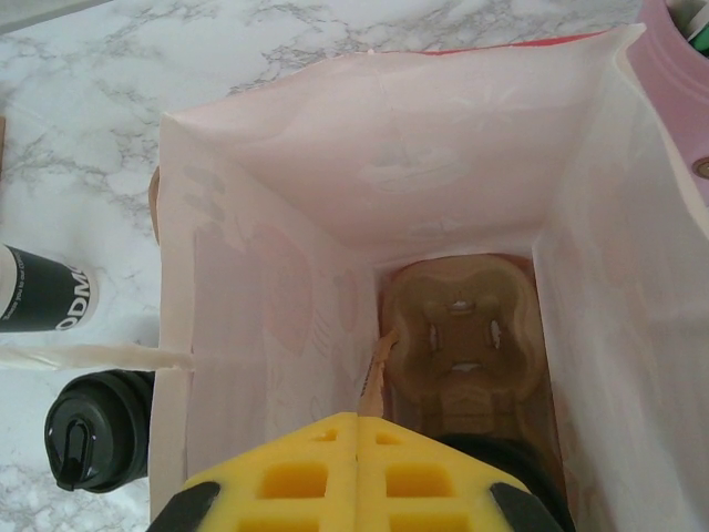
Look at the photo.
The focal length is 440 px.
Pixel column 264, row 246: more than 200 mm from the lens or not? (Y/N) N
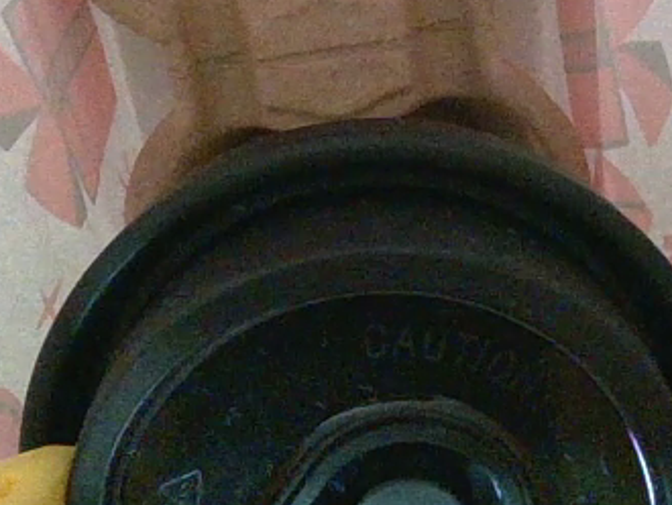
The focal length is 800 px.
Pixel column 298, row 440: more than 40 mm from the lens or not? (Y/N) Y
